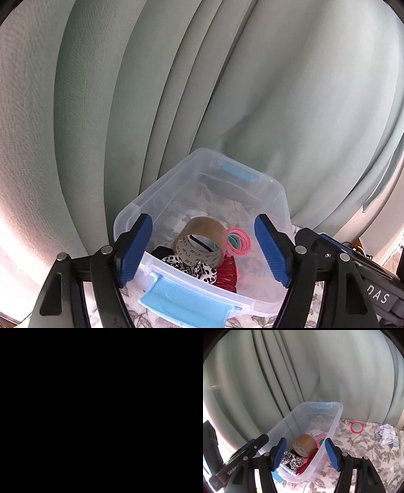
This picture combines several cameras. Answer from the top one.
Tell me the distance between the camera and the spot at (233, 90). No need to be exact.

365 millimeters

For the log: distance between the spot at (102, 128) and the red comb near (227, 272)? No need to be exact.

259 millimeters

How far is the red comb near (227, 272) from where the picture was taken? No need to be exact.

223 millimeters

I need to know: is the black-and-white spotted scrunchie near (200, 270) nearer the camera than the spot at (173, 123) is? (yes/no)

Yes

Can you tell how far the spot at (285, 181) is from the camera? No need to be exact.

420 millimeters

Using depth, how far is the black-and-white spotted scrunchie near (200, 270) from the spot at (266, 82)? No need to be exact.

397 millimeters

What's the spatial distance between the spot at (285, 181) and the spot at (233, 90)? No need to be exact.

274 millimeters

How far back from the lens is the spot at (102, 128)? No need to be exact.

120 millimeters

